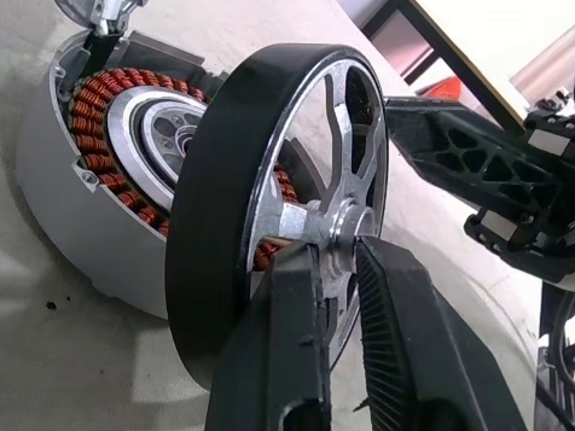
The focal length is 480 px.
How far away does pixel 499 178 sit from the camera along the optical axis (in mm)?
169

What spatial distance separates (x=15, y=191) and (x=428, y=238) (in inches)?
9.23

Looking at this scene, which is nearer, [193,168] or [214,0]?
[193,168]

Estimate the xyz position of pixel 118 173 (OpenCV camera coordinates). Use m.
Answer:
(-0.044, -0.011, 0.125)

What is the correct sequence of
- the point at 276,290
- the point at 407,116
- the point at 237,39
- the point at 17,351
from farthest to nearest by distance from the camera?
the point at 237,39
the point at 407,116
the point at 17,351
the point at 276,290

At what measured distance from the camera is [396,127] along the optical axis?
0.164 metres

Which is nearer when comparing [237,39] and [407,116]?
[407,116]

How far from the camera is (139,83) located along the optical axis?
0.489ft

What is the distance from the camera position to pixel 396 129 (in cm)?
16.4

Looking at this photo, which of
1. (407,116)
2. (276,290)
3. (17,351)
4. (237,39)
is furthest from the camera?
(237,39)

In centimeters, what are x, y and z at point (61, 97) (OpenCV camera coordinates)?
(-6.3, -3.3, 13.5)

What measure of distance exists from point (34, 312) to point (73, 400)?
22mm

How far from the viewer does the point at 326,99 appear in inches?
4.67

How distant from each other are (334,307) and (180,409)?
4.6 cm

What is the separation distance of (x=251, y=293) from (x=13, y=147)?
3.47 inches

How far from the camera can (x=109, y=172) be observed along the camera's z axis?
0.125 metres

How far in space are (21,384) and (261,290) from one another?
57mm

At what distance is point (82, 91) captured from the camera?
0.135m

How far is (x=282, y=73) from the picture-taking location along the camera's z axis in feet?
0.305

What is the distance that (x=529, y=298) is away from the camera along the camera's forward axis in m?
0.359

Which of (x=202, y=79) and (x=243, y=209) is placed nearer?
(x=243, y=209)

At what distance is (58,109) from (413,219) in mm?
228

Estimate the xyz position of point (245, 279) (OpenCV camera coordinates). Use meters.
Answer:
(-0.007, 0.011, 0.083)
